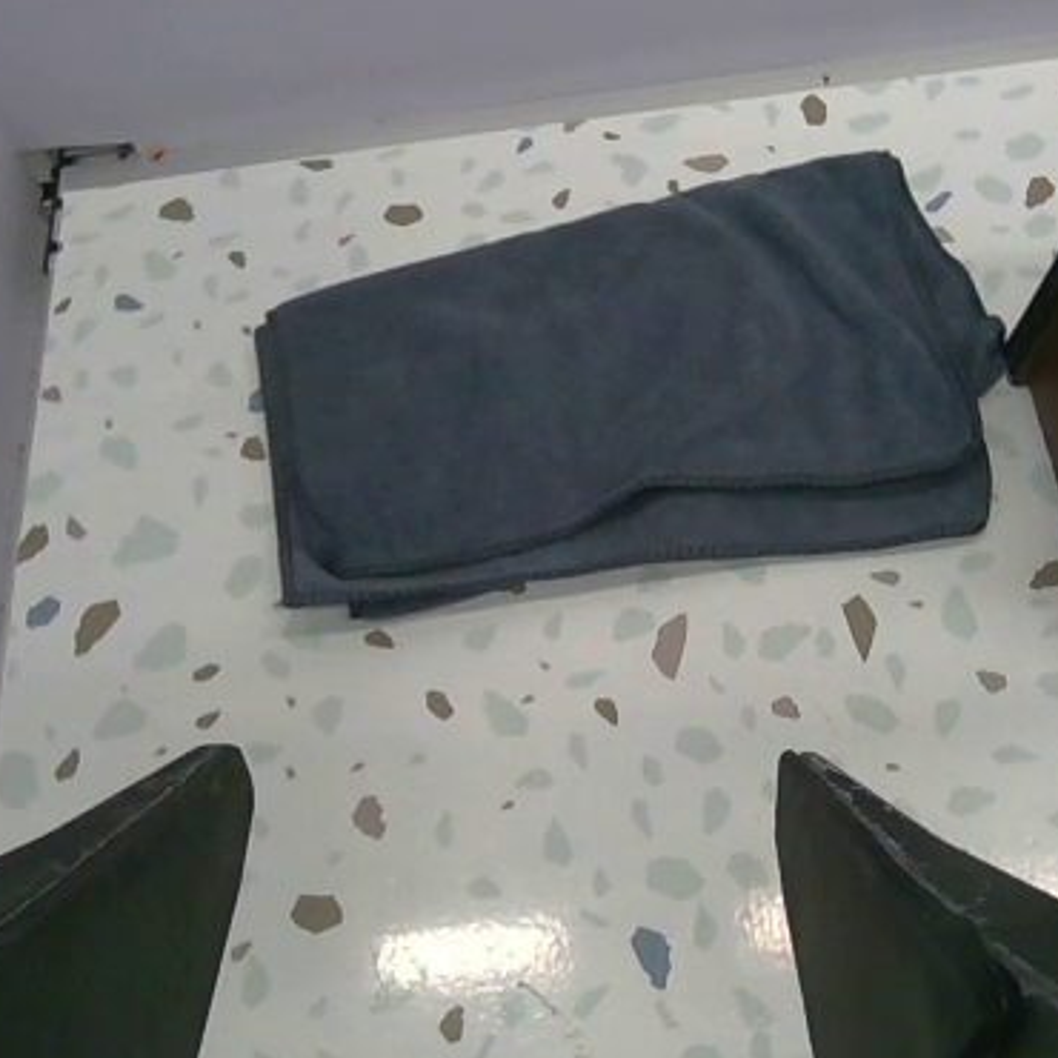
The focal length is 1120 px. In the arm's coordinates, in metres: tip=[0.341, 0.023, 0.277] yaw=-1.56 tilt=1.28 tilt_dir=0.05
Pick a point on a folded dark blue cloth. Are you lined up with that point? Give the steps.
Folded dark blue cloth: pixel (624, 370)
Going straight down, the gripper lands at: (620, 984)
Error right in the image ≈ 0.008 m
Error up in the image ≈ 0.247 m
Image right, in the arm's axes = (cos(yaw), sin(yaw)) = (cos(-1.56), sin(-1.56)) = (0.011, -1.000)
Image up, in the arm's axes = (-sin(yaw), cos(yaw)) = (1.000, 0.011)
Move = error right × image right + error up × image up = 0.008 × (0.011, -1.000) + 0.247 × (1.000, 0.011) = (0.247, -0.005) m
Target = tip + move = (0.341, 0.023) + (0.247, -0.005) = (0.588, 0.018) m
Distance to move = √(0.247² + (-0.005)²) = 0.247 m
Lined up (within 0.02 m)? 0.247 ≥ 0.02, so no
